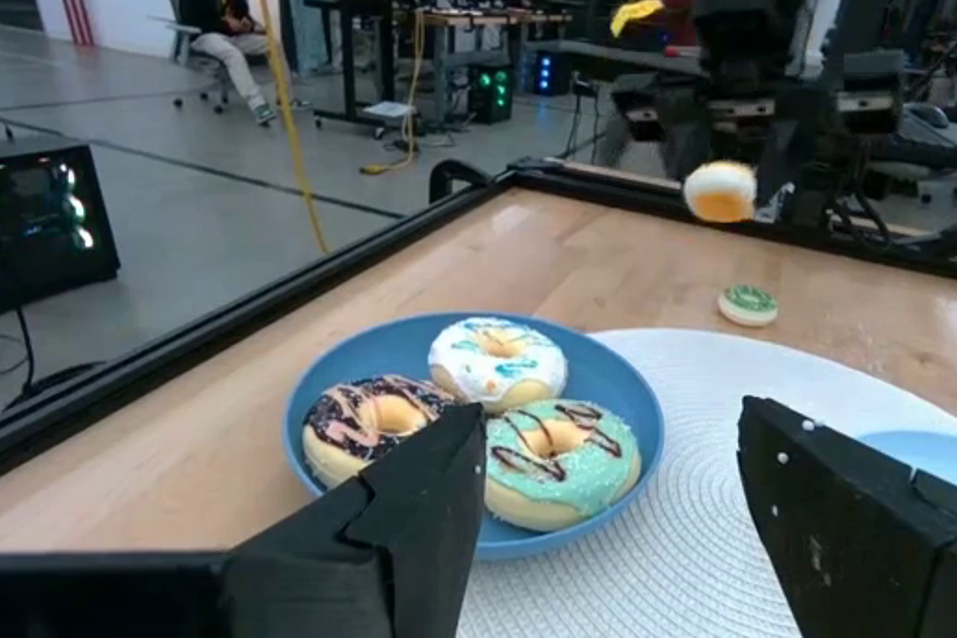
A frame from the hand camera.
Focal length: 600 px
### With the dark blue plate @ (388, 349) as the fixed target, is the small round white-frosted donut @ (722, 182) moved down or up in the image?
down

### Compared with the dark blue plate @ (388, 349), which side is the small round white-frosted donut on in the image, left or right?
right

### Quick check: if the gripper pushes 400 millimeters straight ahead, do the fingertips stop short of the dark blue plate @ (388, 349)? Return a boolean.
false

